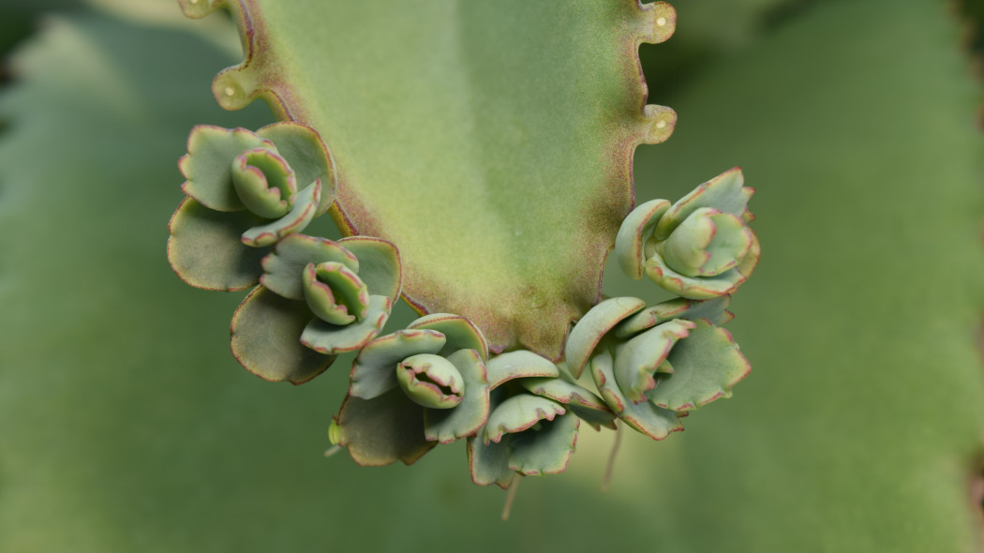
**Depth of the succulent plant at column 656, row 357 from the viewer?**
About 8.1 cm

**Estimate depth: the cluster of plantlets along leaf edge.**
About 8.5 cm

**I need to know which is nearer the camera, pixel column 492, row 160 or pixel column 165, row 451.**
Pixel column 492, row 160

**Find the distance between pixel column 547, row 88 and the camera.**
About 9.1 cm

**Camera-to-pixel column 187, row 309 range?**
About 12.1 cm

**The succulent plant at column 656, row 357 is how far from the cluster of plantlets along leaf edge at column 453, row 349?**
About 1.4 cm

